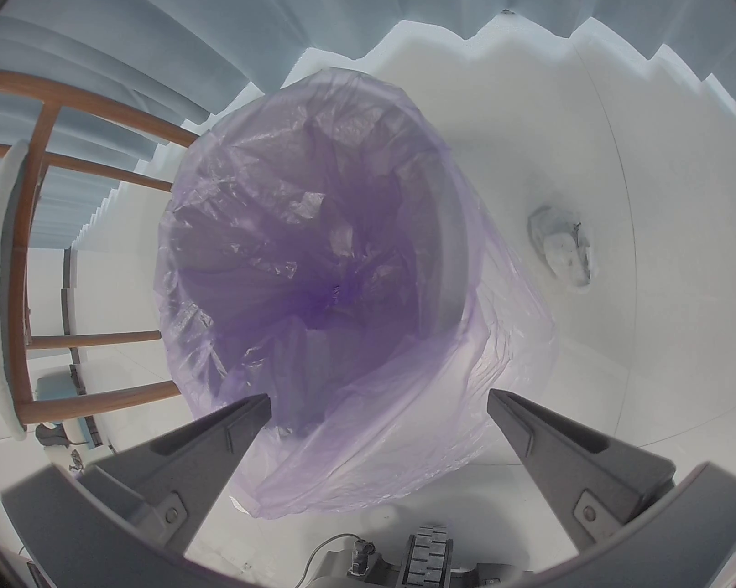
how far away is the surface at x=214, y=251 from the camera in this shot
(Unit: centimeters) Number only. 18.5
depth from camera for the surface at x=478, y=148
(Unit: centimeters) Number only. 28.1
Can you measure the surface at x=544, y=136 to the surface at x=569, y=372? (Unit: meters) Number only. 0.341
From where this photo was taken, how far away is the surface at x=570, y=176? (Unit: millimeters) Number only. 237
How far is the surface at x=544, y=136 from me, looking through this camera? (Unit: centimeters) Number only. 24.3
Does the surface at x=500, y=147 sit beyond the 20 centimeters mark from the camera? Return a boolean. true
